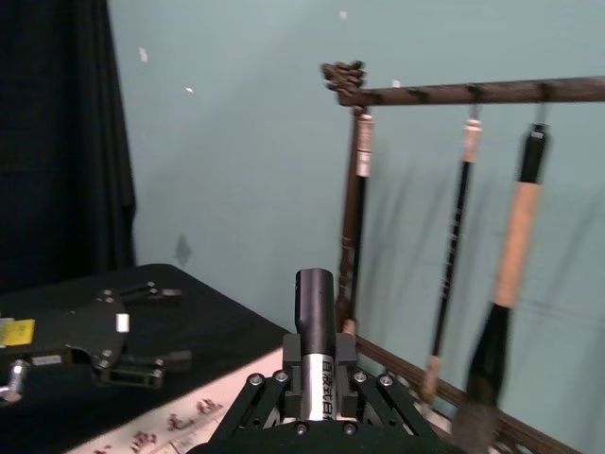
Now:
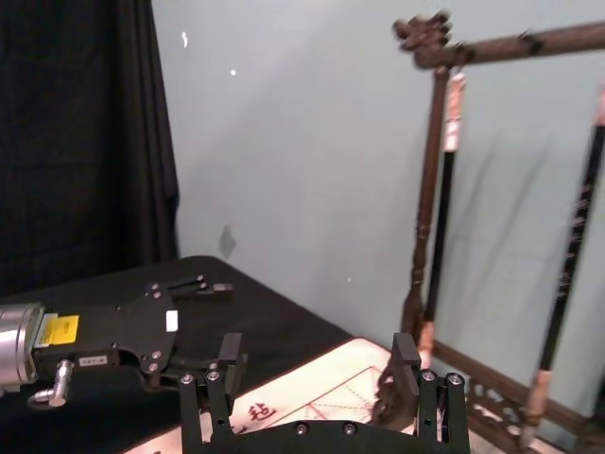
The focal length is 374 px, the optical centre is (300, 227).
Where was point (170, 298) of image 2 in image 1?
[122, 303]
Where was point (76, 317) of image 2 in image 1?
[31, 321]
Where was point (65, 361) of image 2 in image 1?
[20, 361]
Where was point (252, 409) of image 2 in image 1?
[199, 404]
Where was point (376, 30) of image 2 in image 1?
[316, 63]
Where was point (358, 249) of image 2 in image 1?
[302, 257]
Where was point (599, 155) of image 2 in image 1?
[465, 185]
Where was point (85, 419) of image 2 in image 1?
[37, 420]
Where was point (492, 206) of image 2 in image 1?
[410, 220]
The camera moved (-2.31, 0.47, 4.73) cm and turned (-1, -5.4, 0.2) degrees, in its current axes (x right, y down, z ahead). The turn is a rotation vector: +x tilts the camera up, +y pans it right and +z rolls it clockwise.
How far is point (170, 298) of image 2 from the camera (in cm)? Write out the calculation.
Match in image 1: (122, 303)
Lens distortion: small
With the camera's turn undone = (122, 303) rotated by (1, 5.4, -0.2) degrees = (164, 294)
Shift in x = 164 - 170 = -6 px, too small to triangulate
Depth by eye ~ 31.8 cm
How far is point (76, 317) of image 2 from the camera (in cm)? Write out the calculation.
Match in image 1: (31, 321)
Lens distortion: small
With the camera's turn undone = (31, 321) rotated by (1, 5.4, -0.2) degrees = (82, 310)
Shift in y = 310 - 317 = -7 px, too small to triangulate
Depth by eye ~ 28.1 cm
